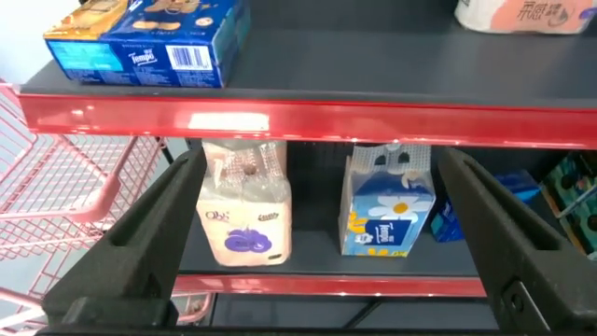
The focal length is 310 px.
Q1. Based on this photo, what's the distance between the spot at pixel (338, 216) and the spot at pixel (497, 217)? (Unit: cm)
A1. 58 centimetres

Q2. So how far away from us is the spot at pixel (224, 52) in this picture? (Unit: cm)
A2. 28 centimetres

Q3. Depth estimate for the spot at pixel (423, 176), please. (Unit: cm)
A3. 49 centimetres

Q4. Estimate how far from the lens the spot at pixel (124, 44) is. (Unit: cm)
A4. 26 centimetres

